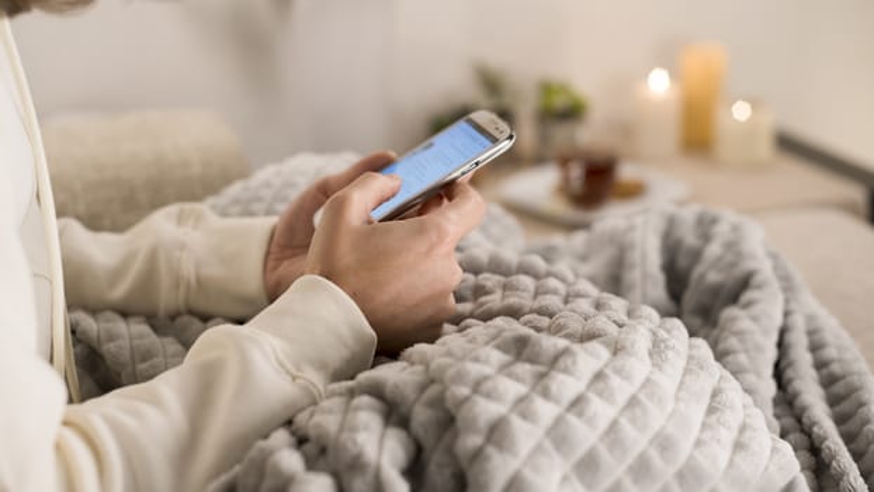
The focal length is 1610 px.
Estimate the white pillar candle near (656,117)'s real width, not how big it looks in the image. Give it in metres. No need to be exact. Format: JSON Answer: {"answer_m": 0.06}
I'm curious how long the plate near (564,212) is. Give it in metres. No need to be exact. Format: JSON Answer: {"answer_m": 0.24}
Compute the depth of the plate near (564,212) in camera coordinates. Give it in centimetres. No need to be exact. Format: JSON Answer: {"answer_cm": 195}
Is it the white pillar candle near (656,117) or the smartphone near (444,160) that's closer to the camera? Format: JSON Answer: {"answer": "smartphone"}
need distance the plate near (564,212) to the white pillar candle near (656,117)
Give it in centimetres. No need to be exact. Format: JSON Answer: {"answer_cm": 30}
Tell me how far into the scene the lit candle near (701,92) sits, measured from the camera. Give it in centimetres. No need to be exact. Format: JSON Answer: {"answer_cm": 223}
